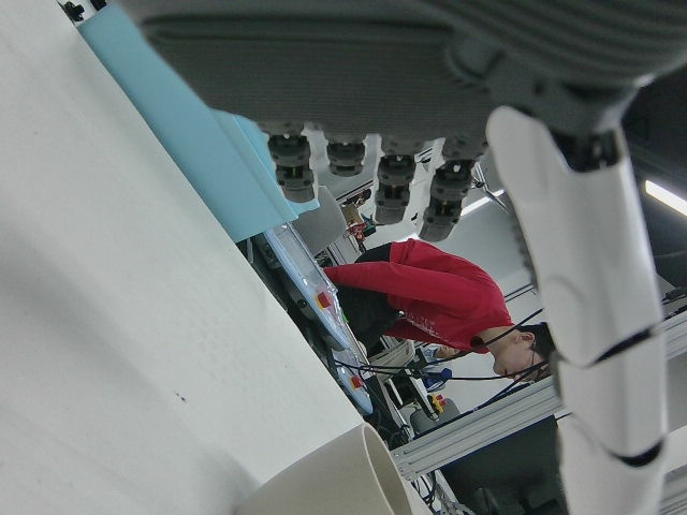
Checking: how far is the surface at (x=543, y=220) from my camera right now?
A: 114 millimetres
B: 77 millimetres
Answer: B
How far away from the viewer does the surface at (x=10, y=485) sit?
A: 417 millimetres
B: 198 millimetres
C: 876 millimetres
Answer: B
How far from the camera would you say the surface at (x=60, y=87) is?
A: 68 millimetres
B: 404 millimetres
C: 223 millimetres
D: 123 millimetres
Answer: B
